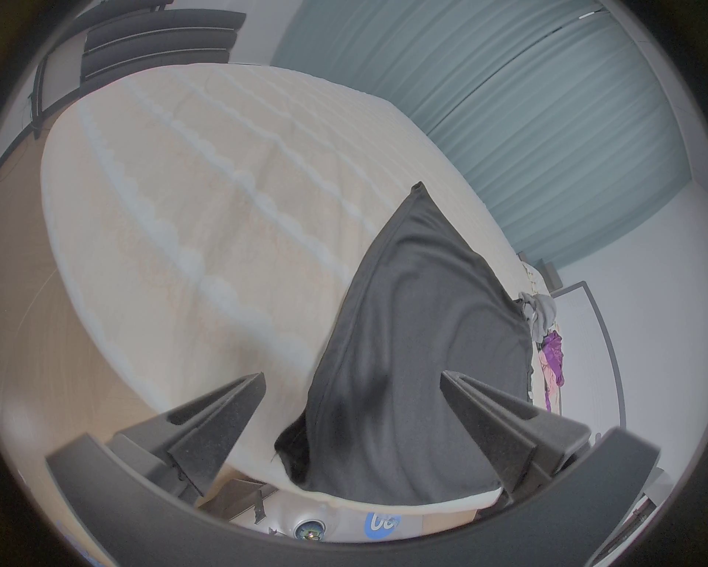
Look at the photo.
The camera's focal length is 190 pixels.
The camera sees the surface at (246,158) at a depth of 14.6 cm.
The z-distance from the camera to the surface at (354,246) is 18.1 cm.
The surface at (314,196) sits 17.7 cm from the camera.
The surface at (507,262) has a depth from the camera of 70.1 cm.
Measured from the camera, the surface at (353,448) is 10.1 cm away.
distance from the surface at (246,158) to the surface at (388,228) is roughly 16.6 cm
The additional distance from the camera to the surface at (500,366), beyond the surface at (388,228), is 5.8 cm.
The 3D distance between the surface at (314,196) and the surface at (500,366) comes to 39.4 cm.
